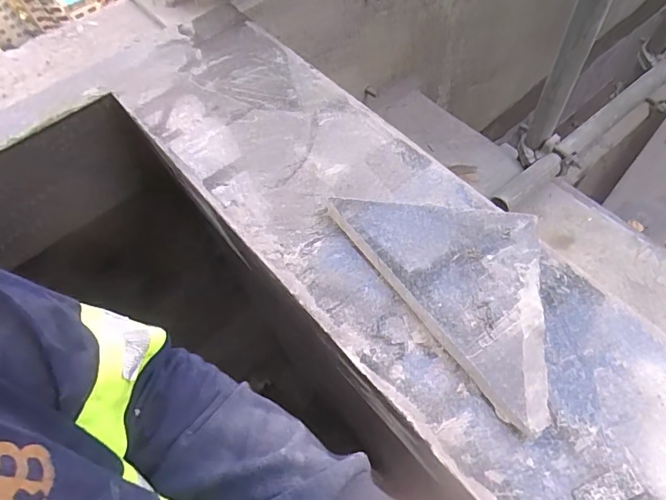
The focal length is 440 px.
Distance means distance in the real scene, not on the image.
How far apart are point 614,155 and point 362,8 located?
4.904 feet

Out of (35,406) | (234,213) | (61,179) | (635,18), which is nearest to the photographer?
(35,406)

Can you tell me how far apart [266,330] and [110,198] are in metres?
0.609

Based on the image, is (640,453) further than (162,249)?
No

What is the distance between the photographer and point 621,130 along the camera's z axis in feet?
3.634

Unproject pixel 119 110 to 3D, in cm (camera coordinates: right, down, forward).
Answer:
(-24.9, -16.3, 53.7)

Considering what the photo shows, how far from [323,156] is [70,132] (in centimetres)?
29.8

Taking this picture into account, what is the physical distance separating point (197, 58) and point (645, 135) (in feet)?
6.336

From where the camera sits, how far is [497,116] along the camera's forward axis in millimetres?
1517

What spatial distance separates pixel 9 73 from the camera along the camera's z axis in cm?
58.6

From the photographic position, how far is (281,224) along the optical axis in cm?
42.7

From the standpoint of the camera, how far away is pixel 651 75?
1009 millimetres

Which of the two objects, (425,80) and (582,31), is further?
(425,80)

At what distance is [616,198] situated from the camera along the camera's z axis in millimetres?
1669

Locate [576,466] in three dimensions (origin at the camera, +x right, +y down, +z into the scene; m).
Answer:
(0.174, 0.155, 0.307)

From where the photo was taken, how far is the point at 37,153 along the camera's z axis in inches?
20.67

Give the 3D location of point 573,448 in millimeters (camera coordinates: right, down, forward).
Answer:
(175, 145, 314)

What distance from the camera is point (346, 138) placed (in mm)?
478

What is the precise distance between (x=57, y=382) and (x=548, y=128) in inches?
35.42

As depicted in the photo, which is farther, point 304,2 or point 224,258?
point 224,258

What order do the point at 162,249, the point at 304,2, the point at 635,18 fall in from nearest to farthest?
the point at 304,2, the point at 162,249, the point at 635,18

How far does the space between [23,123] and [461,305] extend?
50.9cm

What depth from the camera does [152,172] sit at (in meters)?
0.641
